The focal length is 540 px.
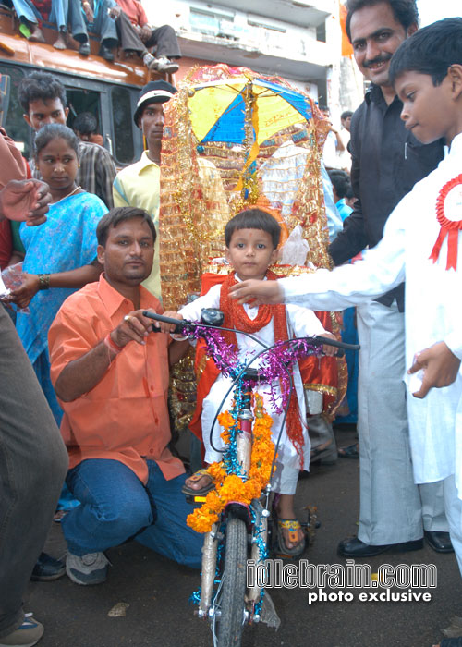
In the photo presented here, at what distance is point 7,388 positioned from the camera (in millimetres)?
1713

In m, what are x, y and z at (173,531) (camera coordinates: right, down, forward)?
(-0.27, 0.96, 2.51)

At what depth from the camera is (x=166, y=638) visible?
204cm

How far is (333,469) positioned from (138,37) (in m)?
6.20

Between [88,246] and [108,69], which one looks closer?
[88,246]

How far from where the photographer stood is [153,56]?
25.6 feet

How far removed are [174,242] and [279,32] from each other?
16.8m

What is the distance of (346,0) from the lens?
8.12 ft

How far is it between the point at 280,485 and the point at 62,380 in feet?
3.62

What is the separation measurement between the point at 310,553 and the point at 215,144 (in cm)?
247

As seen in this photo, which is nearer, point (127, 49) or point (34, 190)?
point (34, 190)

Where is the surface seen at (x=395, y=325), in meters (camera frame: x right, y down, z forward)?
(0.73, 0.01, 2.42)

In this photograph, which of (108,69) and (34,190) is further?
(108,69)

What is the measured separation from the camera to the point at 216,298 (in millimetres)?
2580

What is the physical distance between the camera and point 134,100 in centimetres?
695

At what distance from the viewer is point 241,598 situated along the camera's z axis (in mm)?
1664

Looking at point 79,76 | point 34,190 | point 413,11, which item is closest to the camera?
point 34,190

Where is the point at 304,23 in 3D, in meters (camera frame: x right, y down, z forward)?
(2.49, -10.17, 18.41)

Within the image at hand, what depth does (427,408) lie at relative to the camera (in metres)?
1.79

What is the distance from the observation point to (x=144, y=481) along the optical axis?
247 centimetres

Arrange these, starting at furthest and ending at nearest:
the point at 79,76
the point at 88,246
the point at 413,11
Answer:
the point at 79,76 → the point at 88,246 → the point at 413,11

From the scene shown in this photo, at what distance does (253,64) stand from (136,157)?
1087 cm

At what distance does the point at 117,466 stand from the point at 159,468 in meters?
0.25
